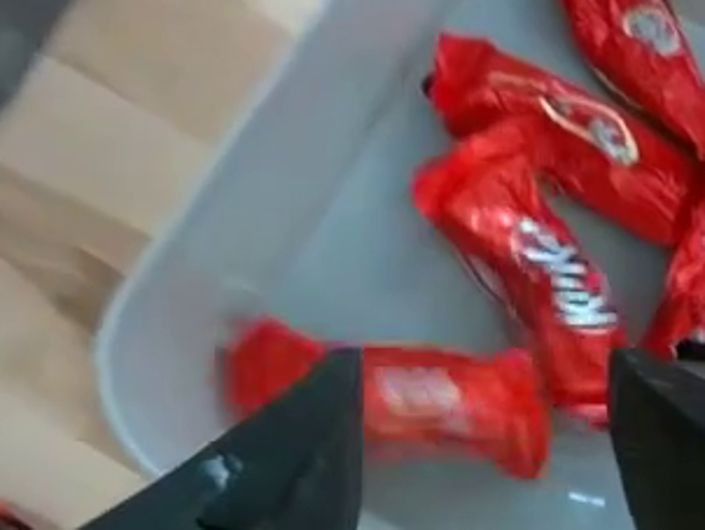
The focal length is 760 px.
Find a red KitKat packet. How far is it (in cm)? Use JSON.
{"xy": [603, 155], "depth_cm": 21.0}
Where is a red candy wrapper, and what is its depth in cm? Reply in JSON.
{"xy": [622, 19], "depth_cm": 21.7}
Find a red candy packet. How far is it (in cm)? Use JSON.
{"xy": [451, 402], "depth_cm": 18.6}
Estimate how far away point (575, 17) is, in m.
0.219
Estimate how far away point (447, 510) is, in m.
0.207
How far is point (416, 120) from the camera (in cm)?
22.6
